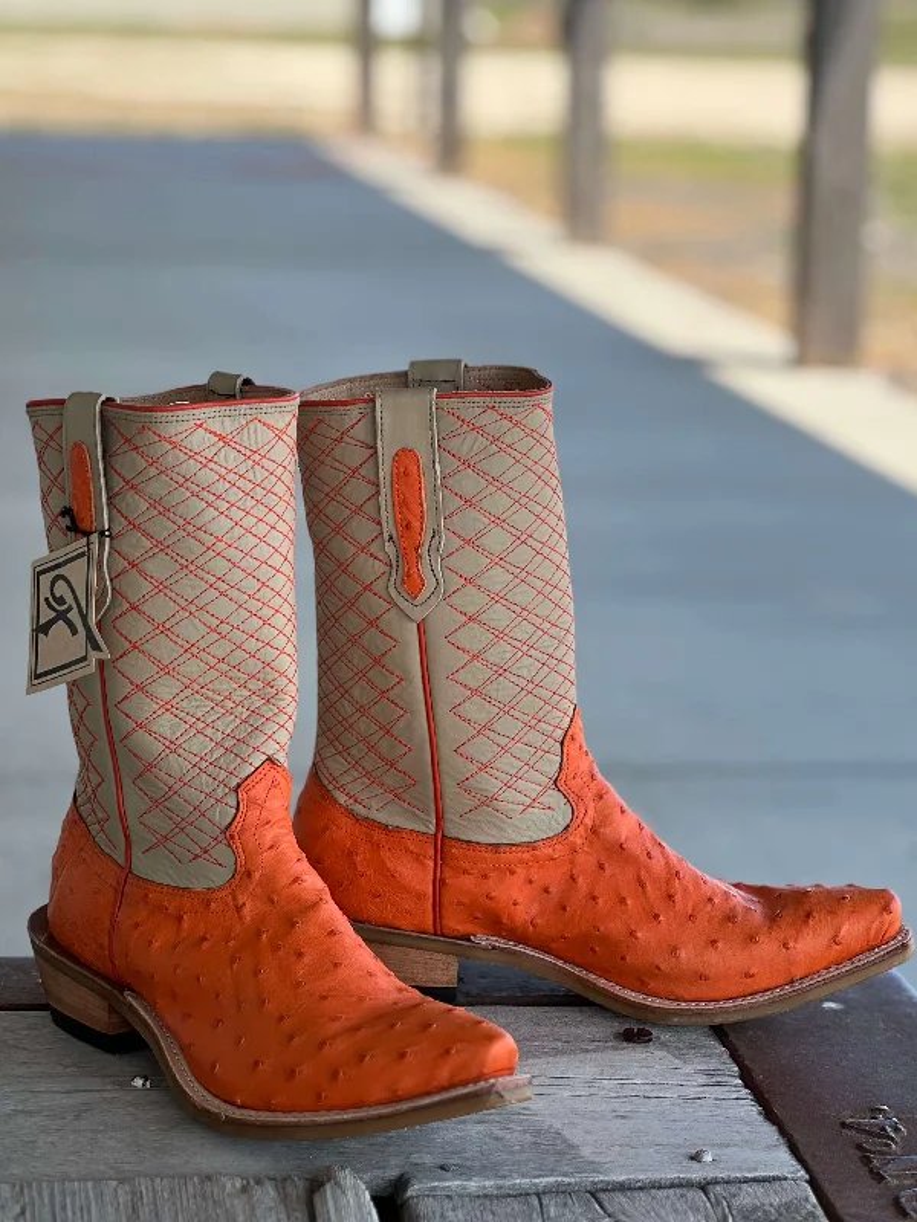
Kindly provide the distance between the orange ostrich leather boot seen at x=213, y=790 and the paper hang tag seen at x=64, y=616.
0.1m.

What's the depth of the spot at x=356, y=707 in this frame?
1.5m.

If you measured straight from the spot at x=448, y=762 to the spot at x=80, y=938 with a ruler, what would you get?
0.2m.

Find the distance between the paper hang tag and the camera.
1.4m.

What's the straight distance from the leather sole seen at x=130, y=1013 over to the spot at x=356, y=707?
0.2m.

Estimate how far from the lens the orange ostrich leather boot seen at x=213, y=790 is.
1.4m.

